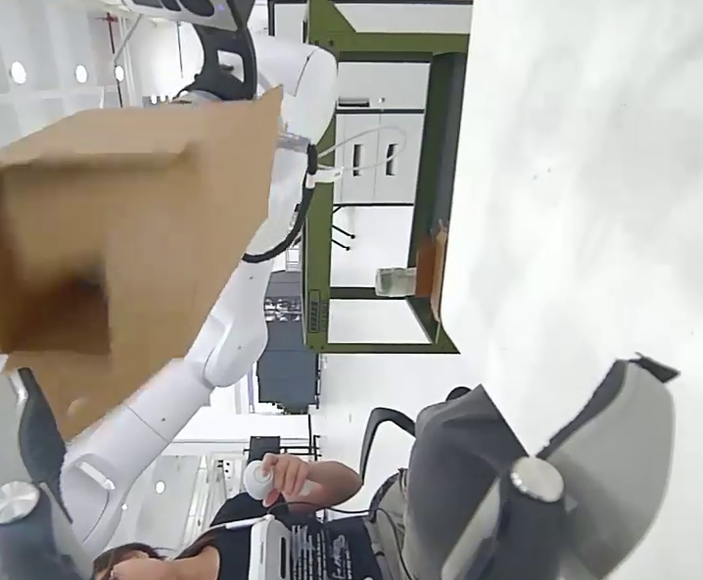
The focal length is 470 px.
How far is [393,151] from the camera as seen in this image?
1741 mm

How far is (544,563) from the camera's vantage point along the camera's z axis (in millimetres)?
67

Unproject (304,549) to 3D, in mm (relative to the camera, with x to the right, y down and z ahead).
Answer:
(-89, 468, 795)

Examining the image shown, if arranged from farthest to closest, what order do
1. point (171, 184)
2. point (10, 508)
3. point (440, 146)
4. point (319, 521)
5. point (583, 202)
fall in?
point (440, 146) > point (319, 521) > point (583, 202) > point (171, 184) > point (10, 508)

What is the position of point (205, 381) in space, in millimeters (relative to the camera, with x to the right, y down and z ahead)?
(-183, 111, 547)

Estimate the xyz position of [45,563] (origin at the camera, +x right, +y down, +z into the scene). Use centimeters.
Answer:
(-4.5, 4.0, 5.8)

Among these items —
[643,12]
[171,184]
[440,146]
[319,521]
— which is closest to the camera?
[171,184]

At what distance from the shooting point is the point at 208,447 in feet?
15.055

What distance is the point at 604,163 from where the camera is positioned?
1.172 feet

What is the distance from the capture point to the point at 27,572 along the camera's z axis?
0.182 feet

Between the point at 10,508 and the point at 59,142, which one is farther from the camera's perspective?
the point at 59,142

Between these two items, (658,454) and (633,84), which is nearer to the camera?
(658,454)

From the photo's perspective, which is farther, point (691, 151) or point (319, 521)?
point (319, 521)

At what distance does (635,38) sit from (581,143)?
0.079 meters

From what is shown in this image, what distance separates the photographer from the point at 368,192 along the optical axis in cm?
178.0

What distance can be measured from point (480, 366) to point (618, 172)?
0.970 ft

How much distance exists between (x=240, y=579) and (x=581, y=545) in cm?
86.8

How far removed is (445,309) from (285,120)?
0.422 meters

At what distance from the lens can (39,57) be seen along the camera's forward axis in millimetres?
5067

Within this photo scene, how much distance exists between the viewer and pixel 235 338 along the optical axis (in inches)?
20.53

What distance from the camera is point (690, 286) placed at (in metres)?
0.280

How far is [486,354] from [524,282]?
0.383 feet

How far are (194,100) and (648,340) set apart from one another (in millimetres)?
320
